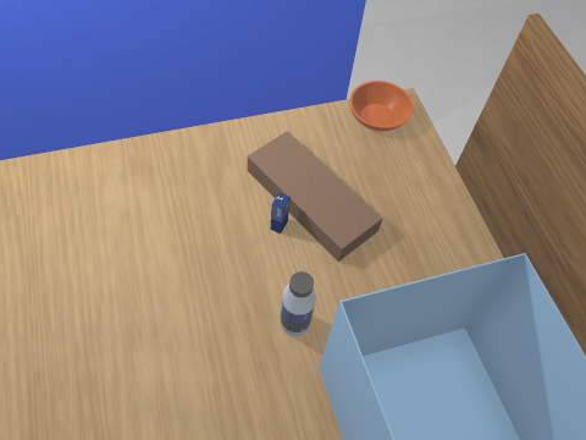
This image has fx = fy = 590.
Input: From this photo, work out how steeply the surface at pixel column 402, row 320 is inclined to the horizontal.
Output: ~90°
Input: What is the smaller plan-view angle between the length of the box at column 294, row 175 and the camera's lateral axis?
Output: ~49°
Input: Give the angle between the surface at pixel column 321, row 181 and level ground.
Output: ~0°
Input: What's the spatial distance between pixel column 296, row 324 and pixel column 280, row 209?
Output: ~171 mm
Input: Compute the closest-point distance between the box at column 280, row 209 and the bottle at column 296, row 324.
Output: ~124 mm
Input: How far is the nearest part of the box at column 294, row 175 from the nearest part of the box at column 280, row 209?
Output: ~13 mm
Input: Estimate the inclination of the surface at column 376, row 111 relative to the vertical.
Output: ~90°
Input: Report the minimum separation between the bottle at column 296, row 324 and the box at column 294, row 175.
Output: ~97 mm
